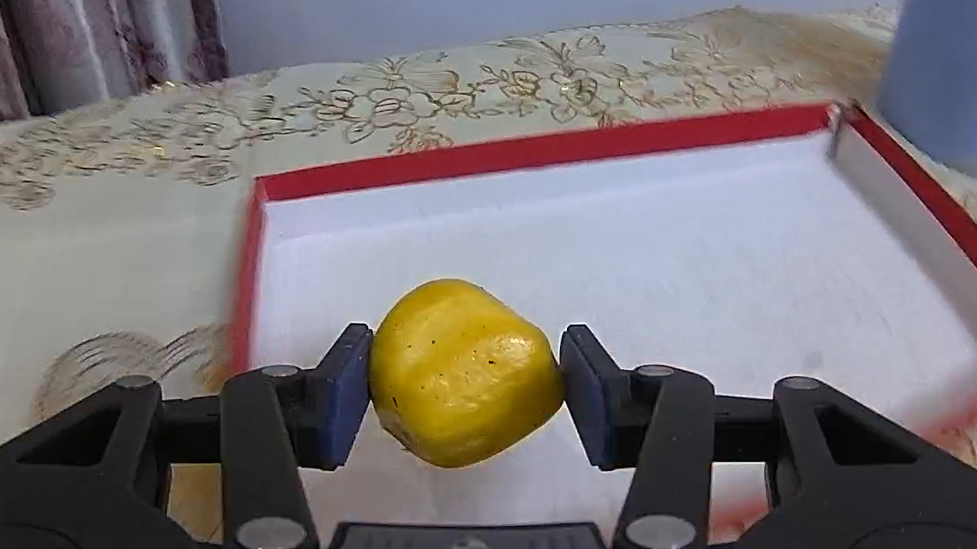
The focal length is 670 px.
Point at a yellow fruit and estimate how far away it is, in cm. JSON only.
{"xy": [463, 376], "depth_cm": 12.9}
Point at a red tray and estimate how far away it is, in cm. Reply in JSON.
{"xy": [942, 211], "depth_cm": 26.2}
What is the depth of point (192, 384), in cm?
23.6
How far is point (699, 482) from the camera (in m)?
0.07
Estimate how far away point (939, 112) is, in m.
0.34
